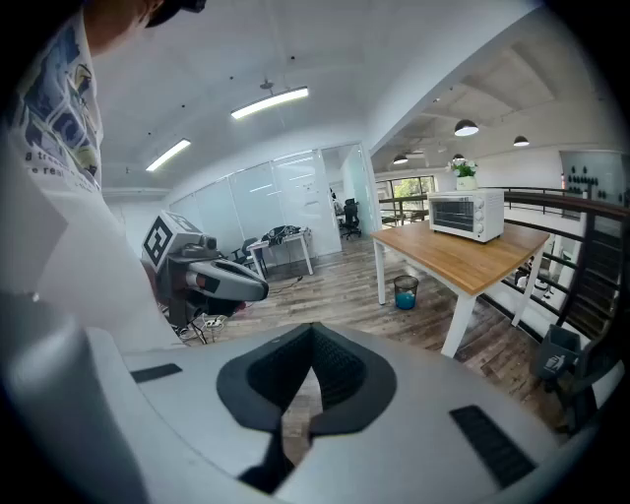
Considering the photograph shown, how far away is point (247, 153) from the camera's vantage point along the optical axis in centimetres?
294.3

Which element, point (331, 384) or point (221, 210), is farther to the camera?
point (221, 210)

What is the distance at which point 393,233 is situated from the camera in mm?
1118

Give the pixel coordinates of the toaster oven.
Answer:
(467, 213)

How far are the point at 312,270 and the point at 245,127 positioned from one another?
3.574 metres

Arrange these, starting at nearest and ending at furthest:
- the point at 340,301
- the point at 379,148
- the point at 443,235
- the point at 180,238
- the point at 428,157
the point at 180,238 < the point at 443,235 < the point at 340,301 < the point at 379,148 < the point at 428,157

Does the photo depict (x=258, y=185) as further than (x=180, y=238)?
Yes

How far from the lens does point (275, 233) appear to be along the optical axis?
2.753 metres

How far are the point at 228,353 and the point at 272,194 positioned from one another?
3.644m

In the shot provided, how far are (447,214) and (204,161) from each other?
15.318 feet

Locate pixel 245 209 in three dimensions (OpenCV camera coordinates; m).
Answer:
(-1.682, -0.991, 3.347)

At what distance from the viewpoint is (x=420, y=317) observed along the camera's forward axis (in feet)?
3.863

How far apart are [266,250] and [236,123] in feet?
10.186

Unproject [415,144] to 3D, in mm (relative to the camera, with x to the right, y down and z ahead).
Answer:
(3684, -3867, 4121)

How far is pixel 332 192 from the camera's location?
368.9 centimetres

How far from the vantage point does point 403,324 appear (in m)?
1.189

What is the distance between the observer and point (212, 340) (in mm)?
1488

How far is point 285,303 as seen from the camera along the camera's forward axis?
2.034 m
